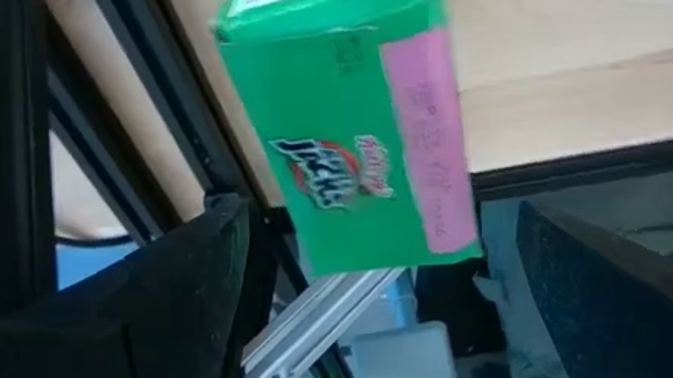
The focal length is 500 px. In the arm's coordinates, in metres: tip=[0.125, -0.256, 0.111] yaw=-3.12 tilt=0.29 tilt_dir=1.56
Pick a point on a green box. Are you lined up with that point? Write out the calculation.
Green box: pixel (329, 25)
Where the gripper would land: (373, 15)
Gap right in the image ≈ -0.012 m
Gap up in the image ≈ 0.047 m (as if seen from straight overhead; perspective puts the point's pixel below the landing spot)
Image right, in the arm's axes = (cos(yaw), sin(yaw)) = (cos(-3.12), sin(-3.12)) = (-1.000, -0.022)
Image up, in the arm's axes = (-sin(yaw), cos(yaw)) = (0.022, -1.000)
Move = gap right × image right + gap up × image up = -0.012 × (-1.000, -0.022) + 0.047 × (0.022, -1.000) = (0.013, -0.047) m
Target = tip + move = (0.125, -0.256) + (0.013, -0.047) = (0.138, -0.303) m
Distance to move = √(0.013² + (-0.047)²) = 0.049 m
Lined up (within 0.02 m)? 0.049 ≥ 0.02, so no
